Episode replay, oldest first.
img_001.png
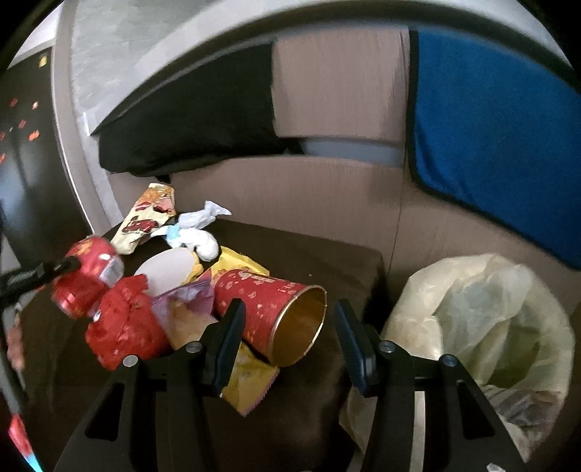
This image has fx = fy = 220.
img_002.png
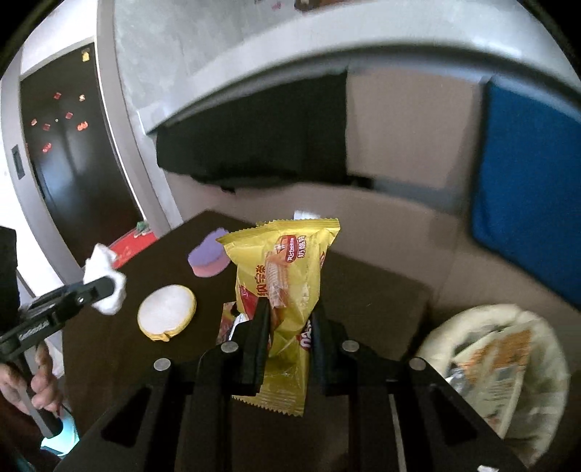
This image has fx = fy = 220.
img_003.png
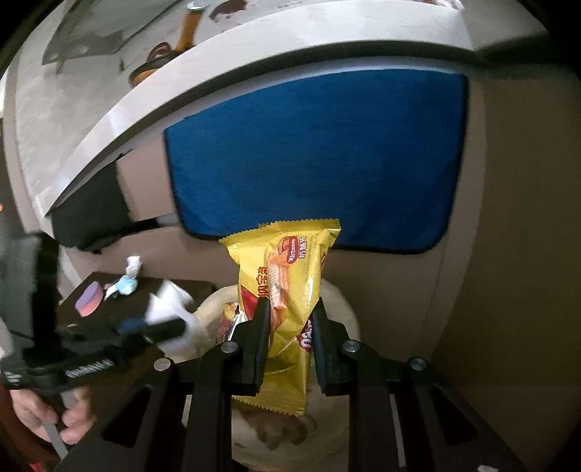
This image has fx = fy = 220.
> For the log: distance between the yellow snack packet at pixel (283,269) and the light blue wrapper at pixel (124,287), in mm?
456 millimetres
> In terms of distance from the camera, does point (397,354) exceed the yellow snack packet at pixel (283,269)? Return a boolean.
True
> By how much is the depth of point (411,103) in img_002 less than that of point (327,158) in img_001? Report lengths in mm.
85 millimetres
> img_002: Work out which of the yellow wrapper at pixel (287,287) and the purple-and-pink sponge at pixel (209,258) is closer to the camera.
The yellow wrapper
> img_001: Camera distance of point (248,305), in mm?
157 millimetres
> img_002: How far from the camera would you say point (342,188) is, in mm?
300 millimetres
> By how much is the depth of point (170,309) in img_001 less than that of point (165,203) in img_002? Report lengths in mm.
654 millimetres
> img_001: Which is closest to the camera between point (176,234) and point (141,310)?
Point (141,310)
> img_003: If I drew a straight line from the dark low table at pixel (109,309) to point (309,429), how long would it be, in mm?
473 millimetres
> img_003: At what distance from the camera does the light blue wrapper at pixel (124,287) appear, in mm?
383 millimetres
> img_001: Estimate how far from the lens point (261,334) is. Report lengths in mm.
142 millimetres
